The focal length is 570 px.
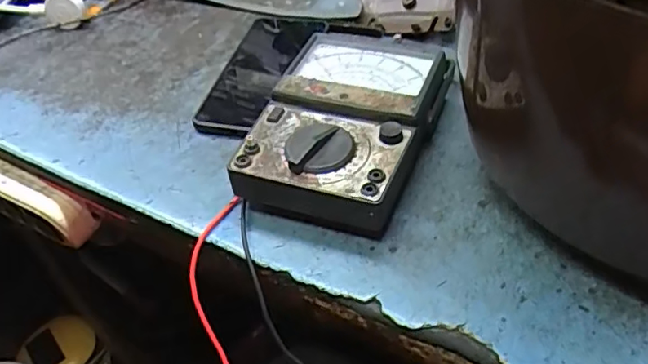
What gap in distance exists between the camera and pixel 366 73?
44.7cm

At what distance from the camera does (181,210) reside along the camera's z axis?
425 mm

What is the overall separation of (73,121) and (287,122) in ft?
0.720

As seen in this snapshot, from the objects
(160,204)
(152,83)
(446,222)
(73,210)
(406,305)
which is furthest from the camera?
(152,83)

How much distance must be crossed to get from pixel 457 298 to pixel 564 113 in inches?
4.86

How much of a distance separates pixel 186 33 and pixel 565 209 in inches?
16.64

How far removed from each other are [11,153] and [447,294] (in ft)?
1.281

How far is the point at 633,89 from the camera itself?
11.44 inches

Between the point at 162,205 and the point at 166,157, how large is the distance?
0.049 meters

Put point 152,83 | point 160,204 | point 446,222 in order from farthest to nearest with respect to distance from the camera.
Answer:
point 152,83 > point 160,204 > point 446,222

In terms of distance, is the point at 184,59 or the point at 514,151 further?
the point at 184,59

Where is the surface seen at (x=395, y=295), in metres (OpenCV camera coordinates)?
(0.043, 0.069, 0.350)

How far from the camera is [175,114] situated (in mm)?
501

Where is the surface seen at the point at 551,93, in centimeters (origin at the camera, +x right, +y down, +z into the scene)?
(13.0, -5.0, 32.8)

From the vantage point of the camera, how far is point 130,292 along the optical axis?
1185 mm

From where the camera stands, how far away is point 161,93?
1.731ft

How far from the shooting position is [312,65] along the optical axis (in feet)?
1.507

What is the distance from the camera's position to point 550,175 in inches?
13.80

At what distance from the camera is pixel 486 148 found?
0.396m

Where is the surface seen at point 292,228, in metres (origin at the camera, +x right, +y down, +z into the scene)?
(-0.022, 0.032, 0.397)

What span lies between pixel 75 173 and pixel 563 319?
37.7cm

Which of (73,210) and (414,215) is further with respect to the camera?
(73,210)

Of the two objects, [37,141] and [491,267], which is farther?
[37,141]
